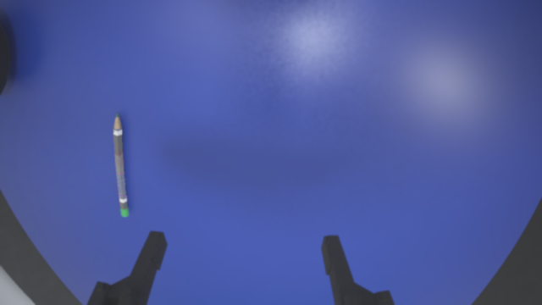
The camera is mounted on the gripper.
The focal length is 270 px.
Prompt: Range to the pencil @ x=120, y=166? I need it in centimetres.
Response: Its depth is about 24.2 centimetres.

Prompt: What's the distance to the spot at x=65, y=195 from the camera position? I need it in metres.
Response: Roughly 0.289 metres from the viewpoint.

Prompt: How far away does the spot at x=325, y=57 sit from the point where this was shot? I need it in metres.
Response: The camera is 0.185 metres from the spot at x=325, y=57.

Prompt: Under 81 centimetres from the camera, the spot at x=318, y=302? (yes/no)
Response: yes

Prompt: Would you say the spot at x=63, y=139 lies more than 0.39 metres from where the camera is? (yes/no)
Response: no

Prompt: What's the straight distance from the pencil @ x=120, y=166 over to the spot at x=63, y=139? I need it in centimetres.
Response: I'd say 8.9 centimetres.

